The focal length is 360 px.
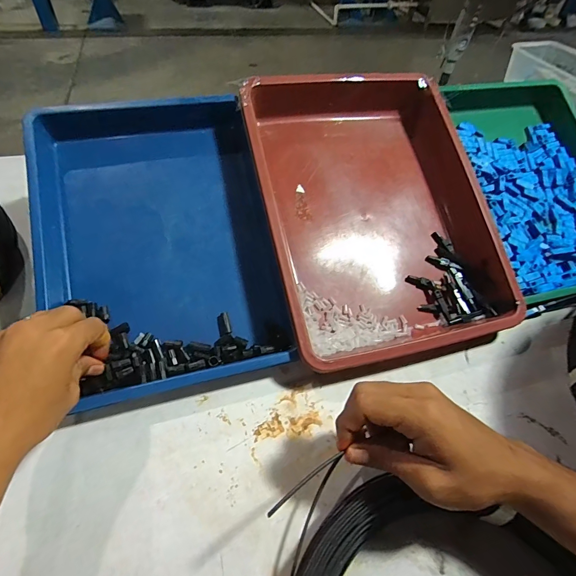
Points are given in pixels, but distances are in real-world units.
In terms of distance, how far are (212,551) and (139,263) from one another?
275 millimetres

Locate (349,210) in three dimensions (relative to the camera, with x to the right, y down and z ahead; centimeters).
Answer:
(7.8, -9.8, 45.1)

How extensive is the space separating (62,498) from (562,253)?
2.021ft

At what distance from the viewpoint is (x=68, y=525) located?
0.278 m

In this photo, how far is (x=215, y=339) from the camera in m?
0.375

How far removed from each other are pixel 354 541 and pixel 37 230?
15.07 inches

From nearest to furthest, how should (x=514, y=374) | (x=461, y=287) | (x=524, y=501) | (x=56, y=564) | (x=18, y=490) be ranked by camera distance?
(x=524, y=501), (x=56, y=564), (x=18, y=490), (x=514, y=374), (x=461, y=287)

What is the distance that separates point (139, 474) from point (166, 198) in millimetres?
284

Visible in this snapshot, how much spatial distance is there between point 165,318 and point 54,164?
214 mm

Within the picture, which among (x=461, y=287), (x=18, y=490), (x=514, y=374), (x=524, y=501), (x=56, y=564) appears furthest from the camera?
(x=461, y=287)

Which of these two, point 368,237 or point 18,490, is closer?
point 18,490

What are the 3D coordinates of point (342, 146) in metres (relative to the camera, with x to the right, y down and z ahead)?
(0.074, -0.190, 0.479)

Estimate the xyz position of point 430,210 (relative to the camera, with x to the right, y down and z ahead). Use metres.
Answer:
(0.189, -0.103, 0.471)

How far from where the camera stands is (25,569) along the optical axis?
25.9 cm

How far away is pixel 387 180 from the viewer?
0.475 metres

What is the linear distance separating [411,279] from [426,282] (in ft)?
0.064

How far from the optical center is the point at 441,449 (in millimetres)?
233

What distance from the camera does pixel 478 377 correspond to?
38.3 centimetres

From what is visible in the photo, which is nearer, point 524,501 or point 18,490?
point 524,501

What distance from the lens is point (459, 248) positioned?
45.7 cm

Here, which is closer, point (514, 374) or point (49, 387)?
point (49, 387)

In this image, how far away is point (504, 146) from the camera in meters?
0.509

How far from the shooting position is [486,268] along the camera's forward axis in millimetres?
427
